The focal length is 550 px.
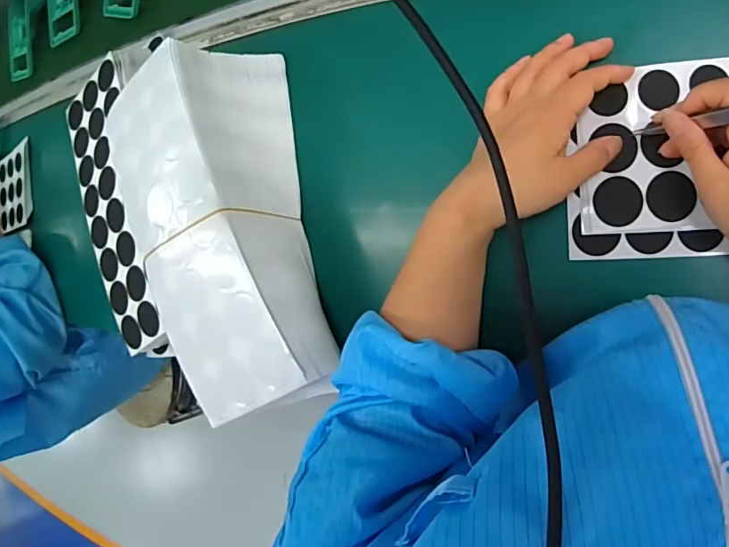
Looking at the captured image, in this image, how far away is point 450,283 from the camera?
0.334 meters

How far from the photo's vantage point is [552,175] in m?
0.324

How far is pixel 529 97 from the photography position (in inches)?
13.48

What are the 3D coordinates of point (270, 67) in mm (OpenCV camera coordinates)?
(-93, -181, 470)

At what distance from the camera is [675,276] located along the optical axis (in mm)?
336

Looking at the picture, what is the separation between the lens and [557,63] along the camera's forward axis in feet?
1.108

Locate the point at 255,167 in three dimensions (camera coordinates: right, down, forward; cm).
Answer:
(-9.3, -8.4, 44.3)

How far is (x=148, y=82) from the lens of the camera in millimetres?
434

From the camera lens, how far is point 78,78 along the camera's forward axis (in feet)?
2.106

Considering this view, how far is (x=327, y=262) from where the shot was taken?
0.469 meters

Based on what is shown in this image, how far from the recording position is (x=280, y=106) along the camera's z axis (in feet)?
1.534
